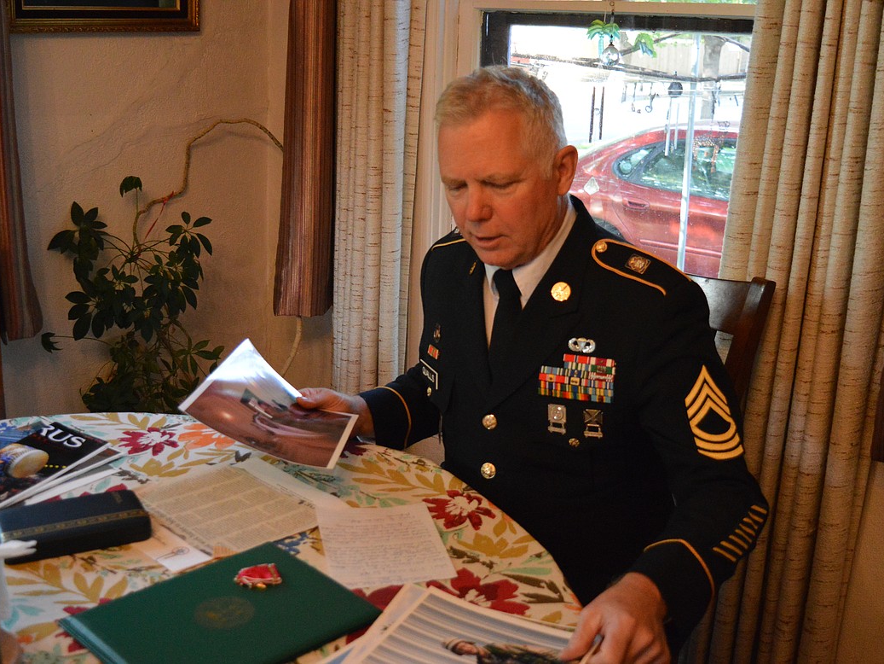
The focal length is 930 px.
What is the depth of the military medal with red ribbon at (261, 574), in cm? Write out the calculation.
Edge pixels: (234, 582), (279, 572)
Physical span ≈ 5.5 cm
Apparent span = sqrt((279 - 234)^2 + (582 - 572)^2) = 46 px
Depth = focal length * physical span / apparent span = 930 * 5.5 / 46 = 111.2 cm
